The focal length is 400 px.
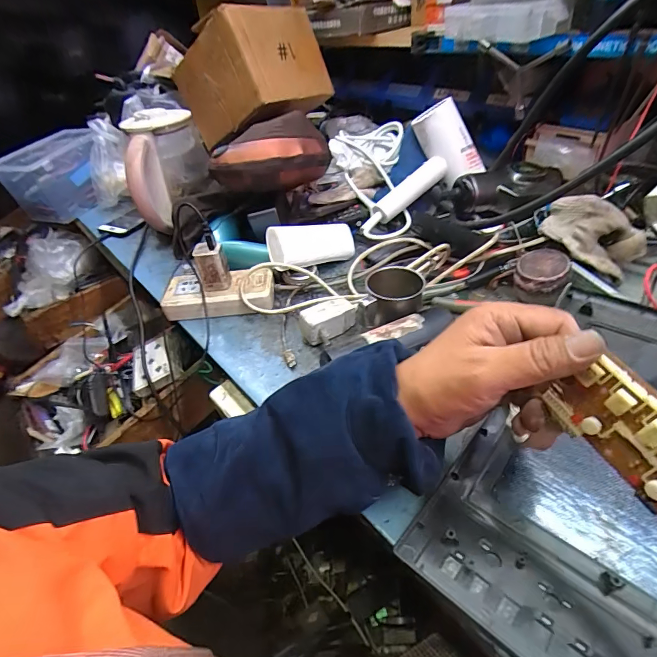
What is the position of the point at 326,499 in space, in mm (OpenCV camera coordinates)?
(-2, 130, 300)

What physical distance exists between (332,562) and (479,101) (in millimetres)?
1066

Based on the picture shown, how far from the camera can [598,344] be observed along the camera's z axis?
0.211m

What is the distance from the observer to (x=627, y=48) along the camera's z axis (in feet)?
1.537

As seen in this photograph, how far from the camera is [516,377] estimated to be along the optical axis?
0.753 ft

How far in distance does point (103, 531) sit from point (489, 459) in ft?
0.989

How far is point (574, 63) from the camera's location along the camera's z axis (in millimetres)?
473

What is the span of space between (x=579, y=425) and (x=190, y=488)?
27.7cm

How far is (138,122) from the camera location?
64.8 centimetres

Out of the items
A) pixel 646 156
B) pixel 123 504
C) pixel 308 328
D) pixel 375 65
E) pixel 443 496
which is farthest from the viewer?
pixel 375 65

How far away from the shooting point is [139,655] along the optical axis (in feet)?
0.676

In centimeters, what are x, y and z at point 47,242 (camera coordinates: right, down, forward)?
(-63.3, -19.5, 89.5)

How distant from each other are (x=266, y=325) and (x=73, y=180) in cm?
68.5

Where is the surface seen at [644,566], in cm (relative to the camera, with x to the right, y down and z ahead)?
(21.8, 16.4, 27.3)

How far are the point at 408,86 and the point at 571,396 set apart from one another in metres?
0.781

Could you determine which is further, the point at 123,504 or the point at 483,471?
the point at 483,471

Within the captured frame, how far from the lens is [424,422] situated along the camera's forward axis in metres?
0.276

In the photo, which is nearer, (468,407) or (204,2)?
(468,407)

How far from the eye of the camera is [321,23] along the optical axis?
703 millimetres

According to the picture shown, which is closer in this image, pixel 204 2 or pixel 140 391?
pixel 140 391

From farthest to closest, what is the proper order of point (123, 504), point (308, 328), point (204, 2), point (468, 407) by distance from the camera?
1. point (204, 2)
2. point (308, 328)
3. point (123, 504)
4. point (468, 407)

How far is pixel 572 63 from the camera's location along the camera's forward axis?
47.3cm

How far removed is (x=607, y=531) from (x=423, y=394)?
0.593 ft
